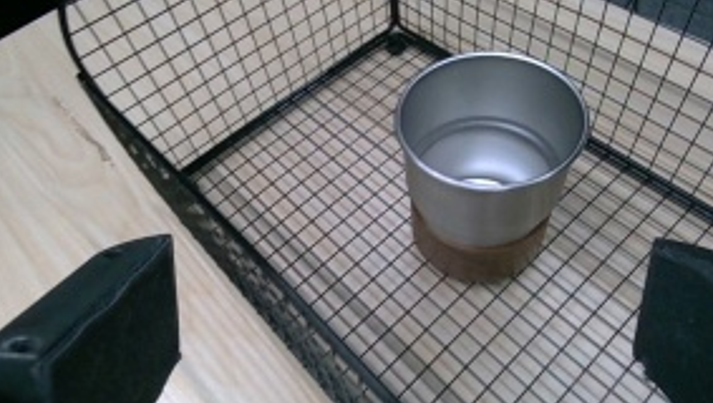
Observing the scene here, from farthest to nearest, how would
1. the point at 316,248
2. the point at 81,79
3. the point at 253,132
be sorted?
the point at 253,132, the point at 316,248, the point at 81,79

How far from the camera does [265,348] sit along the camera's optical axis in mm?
274

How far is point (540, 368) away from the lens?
251 mm

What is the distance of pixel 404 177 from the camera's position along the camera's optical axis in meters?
0.324

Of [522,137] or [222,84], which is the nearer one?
[522,137]

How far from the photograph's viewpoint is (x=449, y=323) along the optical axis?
0.883 feet

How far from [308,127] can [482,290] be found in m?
0.155

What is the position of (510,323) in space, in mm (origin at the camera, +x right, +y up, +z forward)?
(75, -60, 266)

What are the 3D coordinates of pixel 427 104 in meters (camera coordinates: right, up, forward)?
(0.033, 0.046, 0.262)

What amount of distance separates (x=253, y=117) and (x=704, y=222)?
27.3cm

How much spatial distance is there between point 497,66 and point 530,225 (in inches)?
2.96

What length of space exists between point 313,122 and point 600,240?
18.7 cm

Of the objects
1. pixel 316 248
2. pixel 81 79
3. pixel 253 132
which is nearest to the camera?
pixel 81 79

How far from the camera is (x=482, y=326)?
0.267m

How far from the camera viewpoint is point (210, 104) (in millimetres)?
383

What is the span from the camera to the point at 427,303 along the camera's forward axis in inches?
10.91

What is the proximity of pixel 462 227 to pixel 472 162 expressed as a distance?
61mm

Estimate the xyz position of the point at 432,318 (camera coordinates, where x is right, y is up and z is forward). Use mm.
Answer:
(38, -59, 272)

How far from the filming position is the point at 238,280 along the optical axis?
0.889 feet

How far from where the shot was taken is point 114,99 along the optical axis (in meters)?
0.399

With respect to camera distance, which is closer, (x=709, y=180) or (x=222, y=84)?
(x=709, y=180)

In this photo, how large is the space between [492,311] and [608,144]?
0.124m

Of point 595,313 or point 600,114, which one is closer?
point 595,313
